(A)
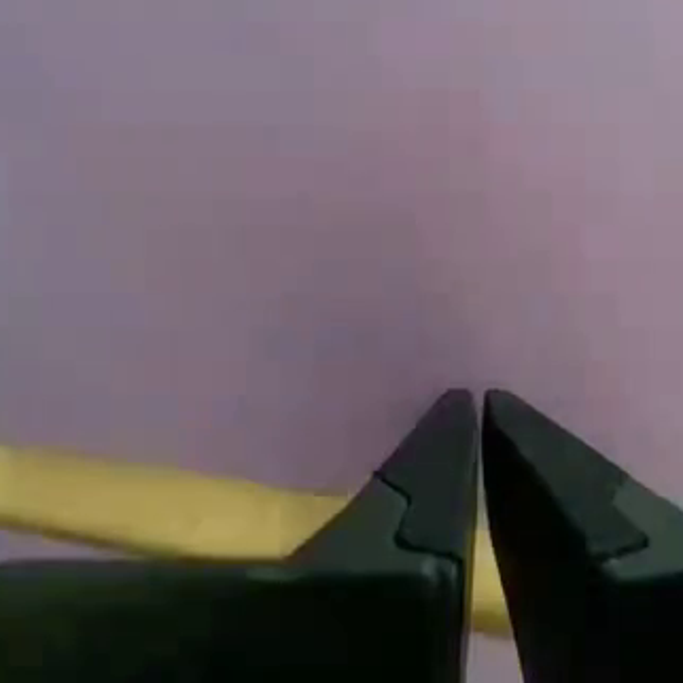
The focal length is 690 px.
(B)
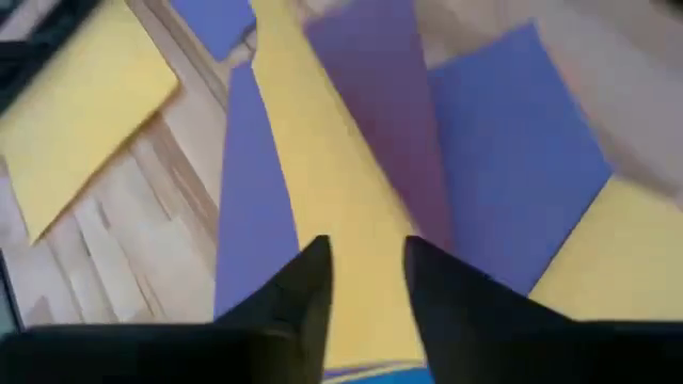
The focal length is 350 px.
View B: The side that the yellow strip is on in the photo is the right.
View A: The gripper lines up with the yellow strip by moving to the left.
